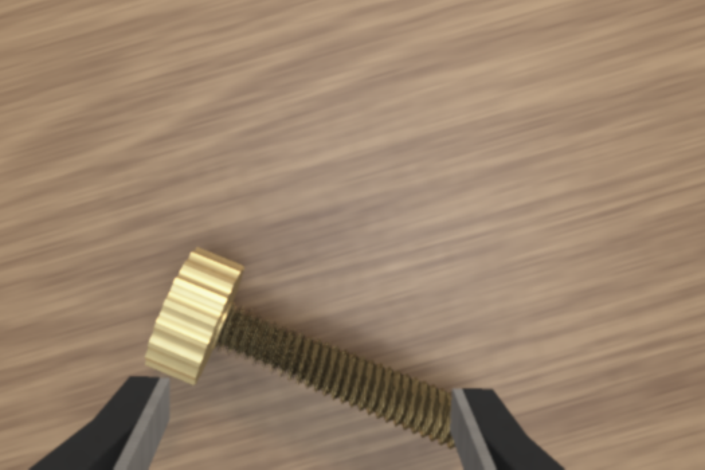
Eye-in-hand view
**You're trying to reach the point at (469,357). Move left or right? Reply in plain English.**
I'd say right.

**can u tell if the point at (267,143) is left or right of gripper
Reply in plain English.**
Pretty sure it's left.

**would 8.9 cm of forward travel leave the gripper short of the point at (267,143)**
yep

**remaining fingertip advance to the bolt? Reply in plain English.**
Approx. 10.3 cm.

